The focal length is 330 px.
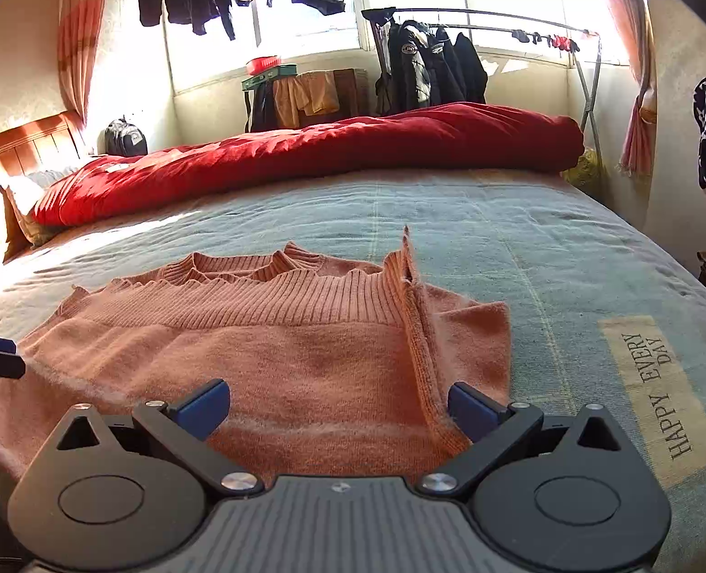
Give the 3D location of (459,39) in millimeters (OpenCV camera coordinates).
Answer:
(661, -1523, 1596)

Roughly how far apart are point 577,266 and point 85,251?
2.926ft

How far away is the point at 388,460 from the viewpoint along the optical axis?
0.135m

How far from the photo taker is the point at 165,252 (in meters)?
0.464

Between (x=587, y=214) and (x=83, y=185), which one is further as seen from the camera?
(x=83, y=185)

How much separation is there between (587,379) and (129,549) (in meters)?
0.252

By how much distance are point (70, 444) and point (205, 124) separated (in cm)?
282.4

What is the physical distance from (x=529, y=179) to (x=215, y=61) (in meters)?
2.514

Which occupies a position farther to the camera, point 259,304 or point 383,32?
point 383,32

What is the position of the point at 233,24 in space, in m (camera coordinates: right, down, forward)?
(-0.830, -1.910, 1.788)

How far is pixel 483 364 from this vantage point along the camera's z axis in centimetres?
18.1

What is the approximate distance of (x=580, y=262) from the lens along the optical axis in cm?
32.2

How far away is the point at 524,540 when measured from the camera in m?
0.037

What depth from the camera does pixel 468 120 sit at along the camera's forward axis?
2.317 feet

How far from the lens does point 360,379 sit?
17.8cm

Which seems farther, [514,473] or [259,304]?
[259,304]

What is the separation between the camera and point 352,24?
1891 millimetres
